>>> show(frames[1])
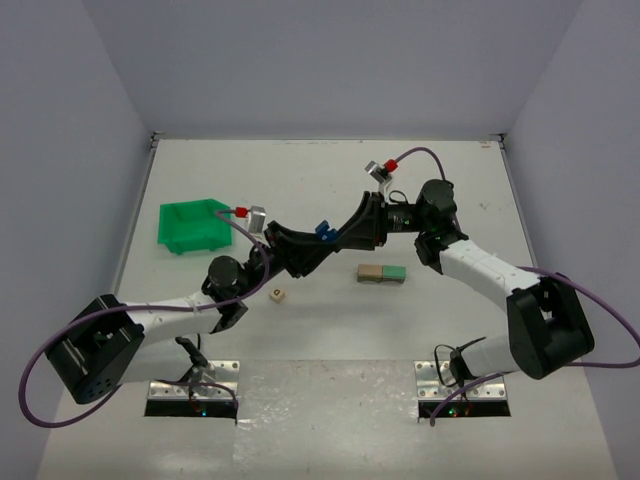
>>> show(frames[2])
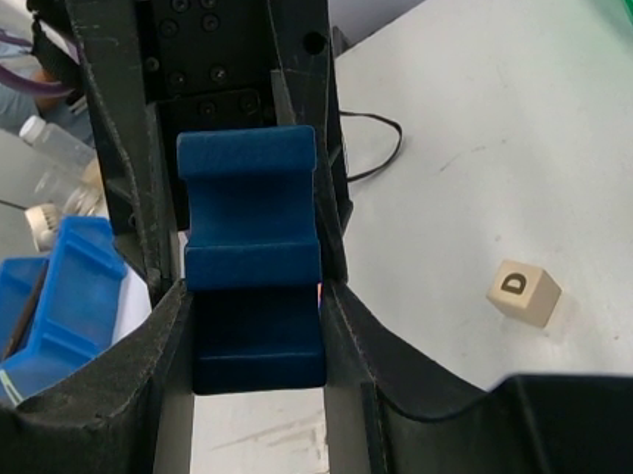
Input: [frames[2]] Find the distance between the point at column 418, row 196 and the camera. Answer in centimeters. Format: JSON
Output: {"value_cm": 50.8}
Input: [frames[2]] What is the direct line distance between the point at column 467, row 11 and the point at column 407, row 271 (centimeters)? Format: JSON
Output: {"value_cm": 30.0}
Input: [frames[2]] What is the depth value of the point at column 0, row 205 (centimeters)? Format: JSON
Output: {"value_cm": 217.9}
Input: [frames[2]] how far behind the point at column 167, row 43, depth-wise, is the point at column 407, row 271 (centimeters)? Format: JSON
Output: {"value_cm": 29.1}
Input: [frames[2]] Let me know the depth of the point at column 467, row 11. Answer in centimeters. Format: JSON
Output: {"value_cm": 59.7}
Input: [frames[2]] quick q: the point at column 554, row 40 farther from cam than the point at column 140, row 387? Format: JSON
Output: {"value": true}
